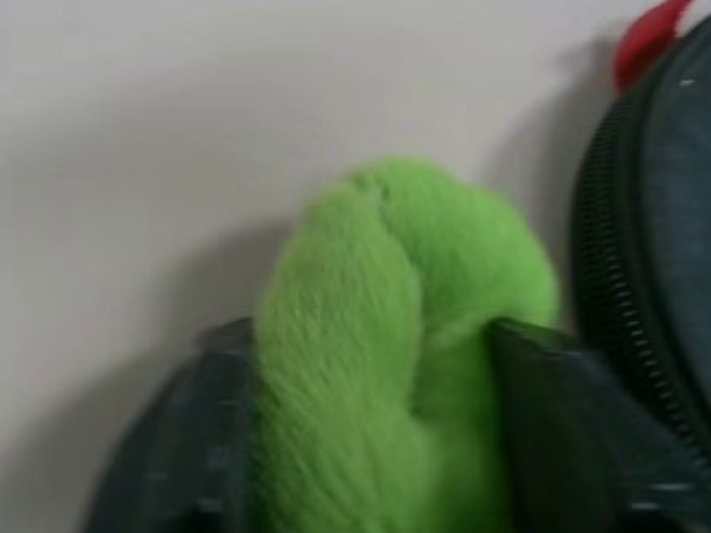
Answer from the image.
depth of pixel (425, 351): 3.6 in.
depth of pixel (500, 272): 4.1 in.
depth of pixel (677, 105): 5.4 in.
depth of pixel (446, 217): 4.0 in.
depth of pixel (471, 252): 4.0 in.
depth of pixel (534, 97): 6.1 in.
